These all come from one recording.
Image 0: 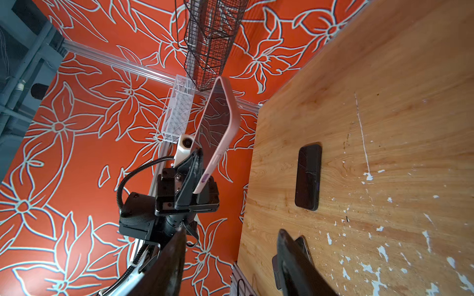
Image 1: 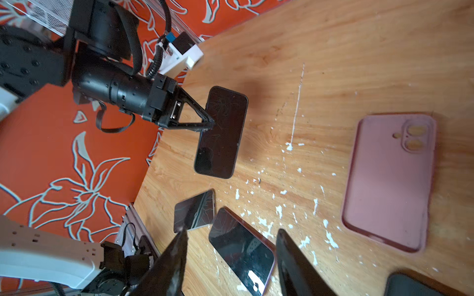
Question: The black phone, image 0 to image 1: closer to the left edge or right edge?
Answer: Left edge

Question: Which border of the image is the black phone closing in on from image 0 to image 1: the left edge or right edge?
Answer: Left edge

